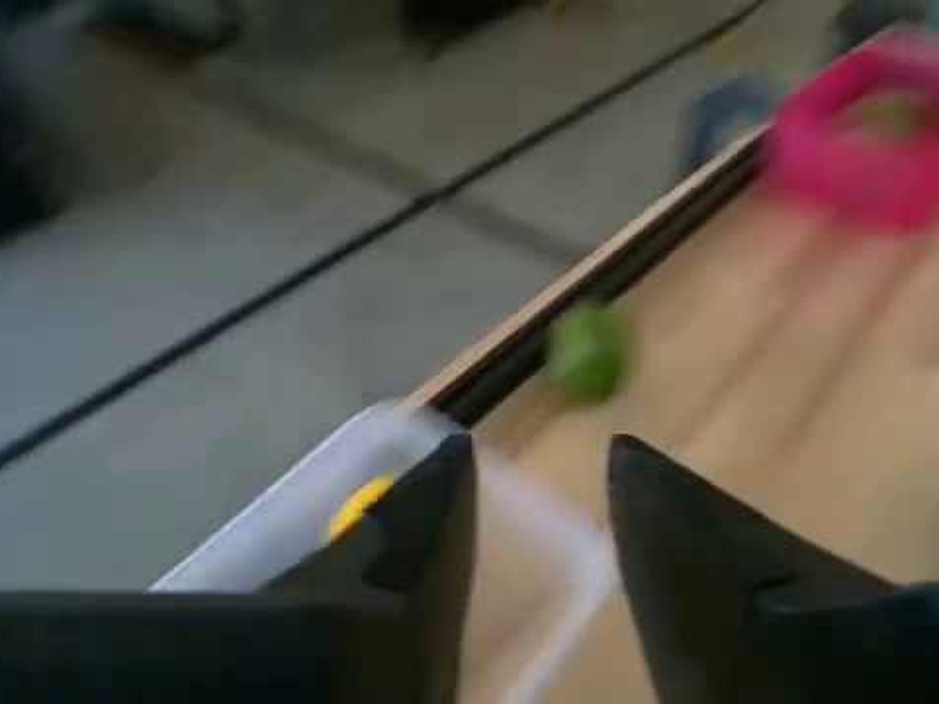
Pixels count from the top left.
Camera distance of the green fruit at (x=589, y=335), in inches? 13.3 inches.
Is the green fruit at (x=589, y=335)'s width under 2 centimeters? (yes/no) No.
